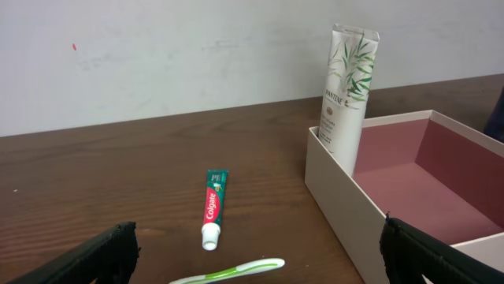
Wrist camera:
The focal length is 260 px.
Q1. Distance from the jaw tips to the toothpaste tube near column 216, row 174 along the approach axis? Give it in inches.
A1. 10.1 inches

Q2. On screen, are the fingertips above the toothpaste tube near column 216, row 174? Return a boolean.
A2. False

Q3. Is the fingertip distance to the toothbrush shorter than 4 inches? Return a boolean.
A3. False

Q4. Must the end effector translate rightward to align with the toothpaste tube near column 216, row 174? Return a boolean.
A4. False

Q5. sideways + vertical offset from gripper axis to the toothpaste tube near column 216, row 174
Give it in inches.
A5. Left by 2.3 inches, down by 5.6 inches

